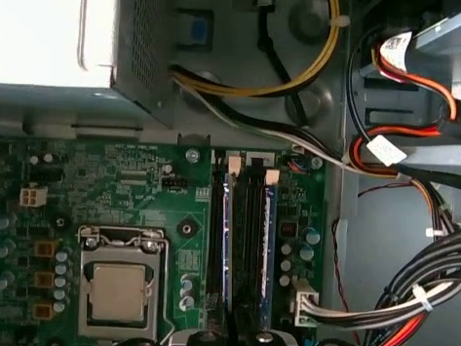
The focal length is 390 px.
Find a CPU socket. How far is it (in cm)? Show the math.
Pixel: (122, 258)
Edge pixels: (80, 282), (164, 284)
Apparent size = √((164 − 80)² + (284 − 282)²) = 84 px
Real size ≈ 4.8 cm
Distance from the camera = focal length × real size / apparent size = 390 × 4.8 / 84 = 22.3 cm
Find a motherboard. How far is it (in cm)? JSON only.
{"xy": [63, 249], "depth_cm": 22.6}
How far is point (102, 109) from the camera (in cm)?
14.4
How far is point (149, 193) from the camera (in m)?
0.228
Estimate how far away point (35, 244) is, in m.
0.220
